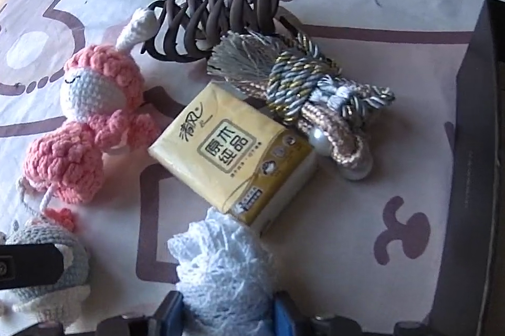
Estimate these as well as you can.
the yellow tissue pack at pixel column 248, row 165 size along longest axis: 0.074 meters
the yellow tissue pack at pixel column 248, row 165 real width: 0.052 meters
depth to the pink-and-white crocheted toy at pixel column 102, row 89: 0.211 meters
